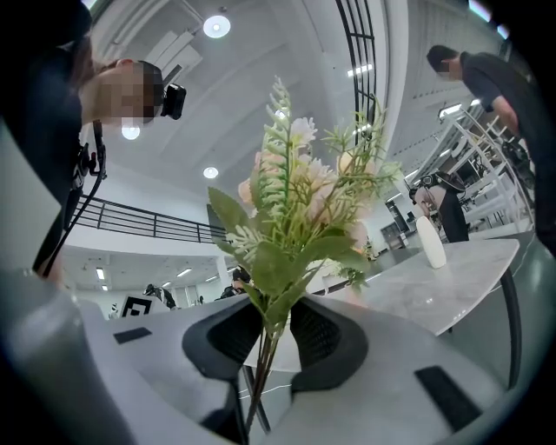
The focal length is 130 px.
range the surface at x=175, y=147 to the surface at x=160, y=178 (m): 1.5
the surface at x=385, y=228 distance to camera (m): 4.5
far object the surface at x=234, y=111 vs the surface at x=200, y=175: surface at x=200, y=175
farther one between the surface at x=160, y=178 and the surface at x=191, y=135: surface at x=160, y=178
the surface at x=319, y=136 or the surface at x=175, y=147 nearer camera: surface at x=175, y=147
